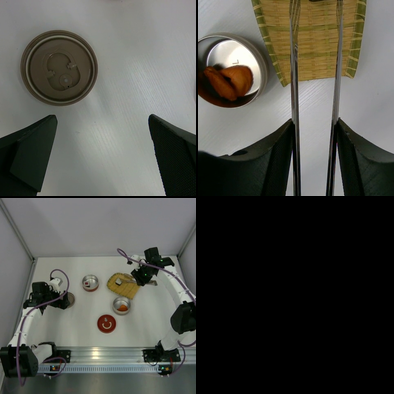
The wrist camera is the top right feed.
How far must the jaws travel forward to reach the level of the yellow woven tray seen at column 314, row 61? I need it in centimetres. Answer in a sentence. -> The gripper's remaining advance to be level with the yellow woven tray seen at column 314, row 61 is 14.7 cm.
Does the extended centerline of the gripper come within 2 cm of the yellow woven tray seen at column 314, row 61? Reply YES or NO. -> NO
